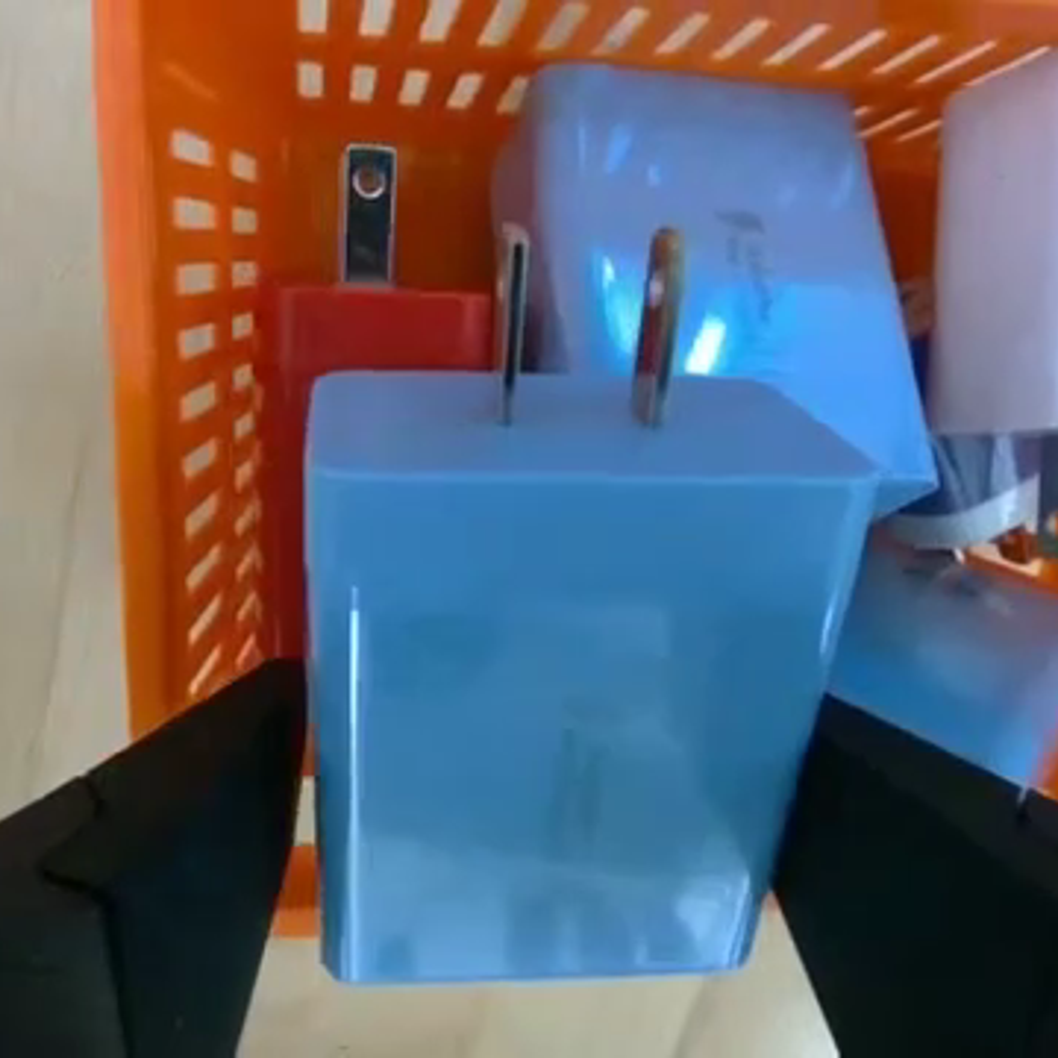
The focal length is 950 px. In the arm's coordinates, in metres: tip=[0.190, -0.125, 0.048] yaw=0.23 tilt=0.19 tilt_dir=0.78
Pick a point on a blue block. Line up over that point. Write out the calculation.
Blue block: pixel (568, 677)
Where the gripper would land: (517, 704)
Offset right in the picture: about -0.003 m
Offset up in the picture: about 0.014 m
Picture right, in the arm's axes = (cos(yaw), sin(yaw)) = (cos(0.23), sin(0.23)) = (0.974, 0.228)
Picture up, in the arm's axes = (-sin(yaw), cos(yaw)) = (-0.228, 0.974)
Move = offset right * picture right + offset up * picture up = -0.003 * (0.974, 0.228) + 0.014 * (-0.228, 0.974) = (-0.006, 0.013) m
New position = tip + move = (0.190, -0.125) + (-0.006, 0.013) = (0.184, -0.112) m
Length of the move = sqrt((-0.006)^2 + 0.013^2) = 0.014 m
Lined up before moving (within 0.02 m)? 0.014 < 0.02, so yes
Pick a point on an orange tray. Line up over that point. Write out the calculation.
Orange tray: pixel (171, 354)
Where the gripper would land: (517, 704)
Offset right in the picture: about -0.037 m
Offset up in the picture: about 0.039 m
Picture right, in the arm's axes = (cos(yaw), sin(yaw)) = (cos(0.23), sin(0.23)) = (0.974, 0.228)
Picture up, in the arm's axes = (-sin(yaw), cos(yaw)) = (-0.228, 0.974)
Move = offset right * picture right + offset up * picture up = -0.037 * (0.974, 0.228) + 0.039 * (-0.228, 0.974) = (-0.045, 0.030) m
New position = tip + move = (0.190, -0.125) + (-0.045, 0.030) = (0.145, -0.095) m
Length of the move = sqrt((-0.045)^2 + 0.030^2) = 0.054 m
Lined up before moving (within 0.02 m)? 0.054 >= 0.02, so no
